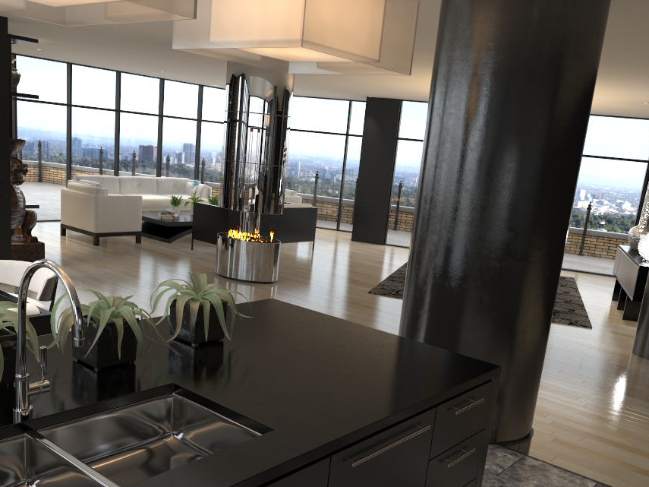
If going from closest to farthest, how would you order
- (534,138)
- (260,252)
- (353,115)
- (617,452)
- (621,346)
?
(534,138), (617,452), (621,346), (260,252), (353,115)

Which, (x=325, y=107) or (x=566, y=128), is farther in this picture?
(x=325, y=107)

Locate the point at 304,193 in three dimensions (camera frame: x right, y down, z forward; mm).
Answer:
(-451, -1086, 14899)

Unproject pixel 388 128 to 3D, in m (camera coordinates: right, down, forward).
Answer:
(1.20, -2.13, 12.88)

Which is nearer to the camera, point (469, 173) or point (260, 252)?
point (469, 173)

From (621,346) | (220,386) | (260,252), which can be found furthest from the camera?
(260,252)

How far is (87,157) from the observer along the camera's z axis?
1249 centimetres

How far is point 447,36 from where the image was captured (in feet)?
11.8

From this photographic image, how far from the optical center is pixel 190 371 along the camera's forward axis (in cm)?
207

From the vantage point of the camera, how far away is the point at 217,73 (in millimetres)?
11151

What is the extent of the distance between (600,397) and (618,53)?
9.20 feet

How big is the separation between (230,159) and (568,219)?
5392 millimetres

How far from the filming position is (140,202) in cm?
1055

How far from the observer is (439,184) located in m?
3.64

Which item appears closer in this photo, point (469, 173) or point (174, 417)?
point (174, 417)

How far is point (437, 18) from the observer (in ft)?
16.3

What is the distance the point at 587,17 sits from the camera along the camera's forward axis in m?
3.50

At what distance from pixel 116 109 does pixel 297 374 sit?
1169 cm

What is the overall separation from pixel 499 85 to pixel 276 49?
5.49ft

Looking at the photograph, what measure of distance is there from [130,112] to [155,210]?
85.3 inches

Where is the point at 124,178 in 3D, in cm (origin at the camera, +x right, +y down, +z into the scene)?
(-375, -120, 1276)

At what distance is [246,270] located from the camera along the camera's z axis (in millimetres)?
8491

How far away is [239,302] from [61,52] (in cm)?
526
